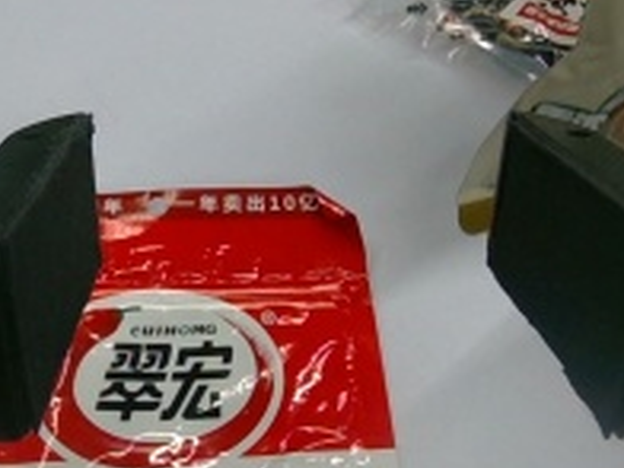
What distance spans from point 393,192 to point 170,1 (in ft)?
0.532

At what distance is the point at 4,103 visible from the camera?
0.304 metres

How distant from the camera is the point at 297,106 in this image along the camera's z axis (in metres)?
0.321

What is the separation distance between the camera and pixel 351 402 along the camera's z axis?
0.241 m

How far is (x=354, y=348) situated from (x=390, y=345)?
14 mm

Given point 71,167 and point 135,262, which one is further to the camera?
point 135,262

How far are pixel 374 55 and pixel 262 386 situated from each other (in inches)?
7.22

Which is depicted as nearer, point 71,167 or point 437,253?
point 71,167

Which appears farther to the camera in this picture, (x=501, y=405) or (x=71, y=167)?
(x=501, y=405)

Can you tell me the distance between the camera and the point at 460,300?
0.890 feet

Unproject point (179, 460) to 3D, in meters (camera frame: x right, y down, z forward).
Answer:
(-0.043, 0.072, 0.223)

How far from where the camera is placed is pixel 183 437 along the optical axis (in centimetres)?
22.7

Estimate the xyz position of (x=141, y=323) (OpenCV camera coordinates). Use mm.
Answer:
(-61, 32, 246)

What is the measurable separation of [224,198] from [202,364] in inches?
2.60

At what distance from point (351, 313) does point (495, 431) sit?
62 millimetres

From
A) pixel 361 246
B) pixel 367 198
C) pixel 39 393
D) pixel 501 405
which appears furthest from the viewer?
pixel 367 198

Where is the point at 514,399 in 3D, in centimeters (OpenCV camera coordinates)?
(7.0, 5.8, 25.1)

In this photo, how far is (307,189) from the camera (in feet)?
0.900

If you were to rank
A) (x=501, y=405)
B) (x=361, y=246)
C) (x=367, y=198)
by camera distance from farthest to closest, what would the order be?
(x=367, y=198), (x=361, y=246), (x=501, y=405)

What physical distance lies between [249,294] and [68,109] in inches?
5.04

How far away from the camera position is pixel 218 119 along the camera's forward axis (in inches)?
12.27

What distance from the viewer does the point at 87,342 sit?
238mm

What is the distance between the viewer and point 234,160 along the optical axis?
0.299 m
